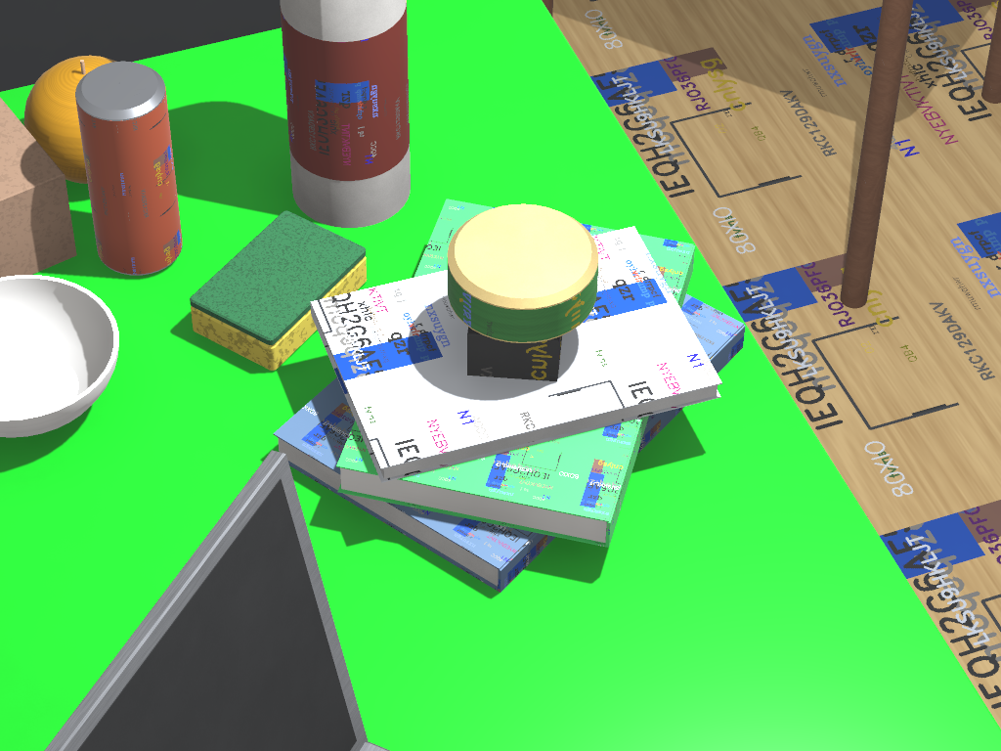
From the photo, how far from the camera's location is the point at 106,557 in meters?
1.455

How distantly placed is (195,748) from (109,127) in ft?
1.512

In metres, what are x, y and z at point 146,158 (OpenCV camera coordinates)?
(-0.211, -0.129, 1.543)

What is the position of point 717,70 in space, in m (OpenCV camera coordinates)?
(0.247, -0.347, 2.954)

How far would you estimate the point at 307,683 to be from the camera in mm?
1283

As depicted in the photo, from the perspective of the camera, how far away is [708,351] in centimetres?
154.3

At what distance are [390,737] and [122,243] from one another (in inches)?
15.32

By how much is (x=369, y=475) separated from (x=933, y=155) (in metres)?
1.539

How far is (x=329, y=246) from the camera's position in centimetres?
159.0

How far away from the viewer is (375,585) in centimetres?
144.3

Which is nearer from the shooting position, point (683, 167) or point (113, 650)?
point (113, 650)

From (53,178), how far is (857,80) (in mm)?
1545

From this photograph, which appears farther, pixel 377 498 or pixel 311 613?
pixel 377 498

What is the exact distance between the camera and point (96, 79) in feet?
5.036

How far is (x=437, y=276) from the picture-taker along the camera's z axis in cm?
153.6

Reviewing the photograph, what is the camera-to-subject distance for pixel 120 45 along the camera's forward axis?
2.151m
